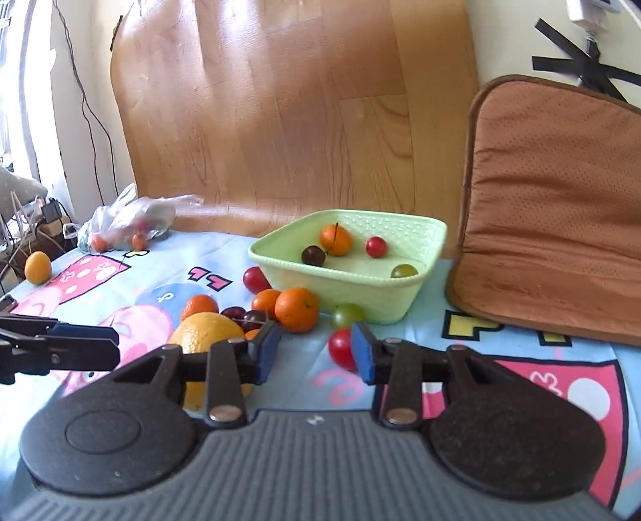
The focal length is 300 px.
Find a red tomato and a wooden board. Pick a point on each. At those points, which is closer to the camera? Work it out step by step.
Red tomato: pixel (339, 344), depth ≈ 19.7 cm
Wooden board: pixel (279, 111), depth ≈ 38.9 cm
Depths: 19.7 < 38.9
Closer to the camera: red tomato
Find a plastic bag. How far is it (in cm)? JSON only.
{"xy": [125, 225], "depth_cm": 46.1}
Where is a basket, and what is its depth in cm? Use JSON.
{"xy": [359, 279], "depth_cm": 21.3}
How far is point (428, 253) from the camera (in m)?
0.322
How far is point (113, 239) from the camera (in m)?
0.476
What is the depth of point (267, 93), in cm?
38.1
